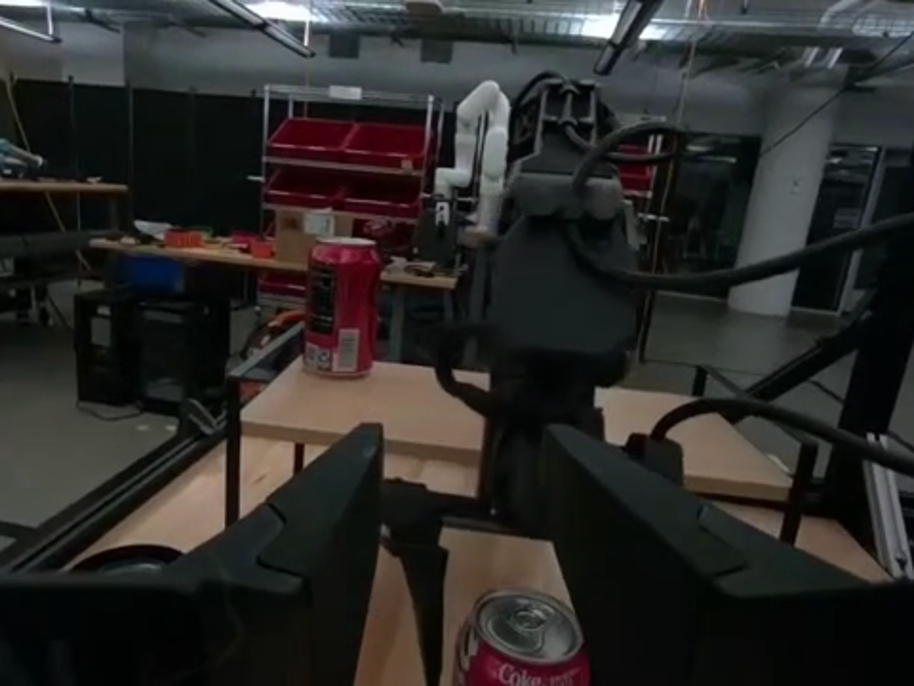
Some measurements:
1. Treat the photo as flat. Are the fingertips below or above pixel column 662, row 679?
Above
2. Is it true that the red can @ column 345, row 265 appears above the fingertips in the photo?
Yes
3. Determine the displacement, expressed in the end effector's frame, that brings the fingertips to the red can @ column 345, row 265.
6.9 cm to the left, 6.1 cm down, 43.4 cm forward
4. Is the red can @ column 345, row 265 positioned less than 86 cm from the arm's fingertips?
Yes
